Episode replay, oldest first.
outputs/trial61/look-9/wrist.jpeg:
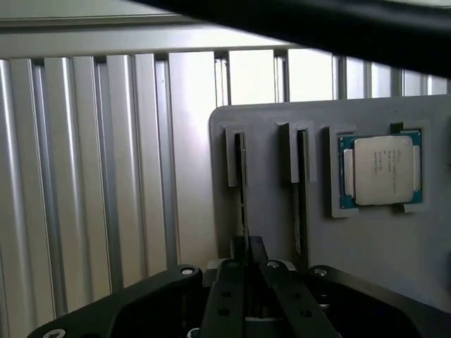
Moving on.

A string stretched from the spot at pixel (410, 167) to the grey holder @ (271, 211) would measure 9 cm.
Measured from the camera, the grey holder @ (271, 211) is 18 cm away.
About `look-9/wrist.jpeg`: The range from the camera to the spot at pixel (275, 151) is 18 cm.
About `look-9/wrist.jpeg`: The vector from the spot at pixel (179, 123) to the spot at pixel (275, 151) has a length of 7 cm.
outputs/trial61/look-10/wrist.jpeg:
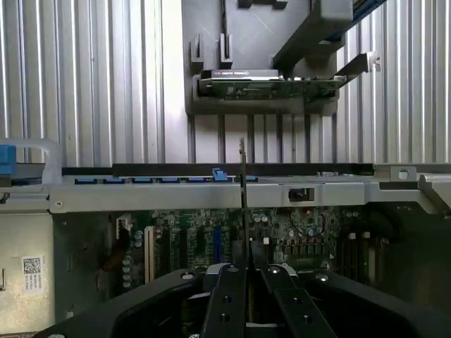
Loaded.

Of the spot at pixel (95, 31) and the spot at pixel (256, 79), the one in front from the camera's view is the spot at pixel (256, 79).
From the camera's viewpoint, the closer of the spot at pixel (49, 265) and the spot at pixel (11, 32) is the spot at pixel (49, 265).
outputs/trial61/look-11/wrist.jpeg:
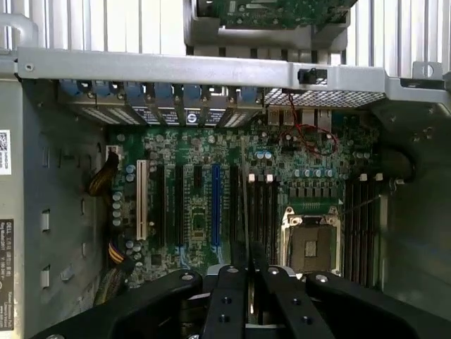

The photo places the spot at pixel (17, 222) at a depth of 16 cm.
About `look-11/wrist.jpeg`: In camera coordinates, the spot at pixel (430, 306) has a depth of 28 cm.
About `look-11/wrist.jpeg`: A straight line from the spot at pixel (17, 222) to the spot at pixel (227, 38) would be 29 cm long.
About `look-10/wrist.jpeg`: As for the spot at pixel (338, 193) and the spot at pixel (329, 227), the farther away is the spot at pixel (329, 227).
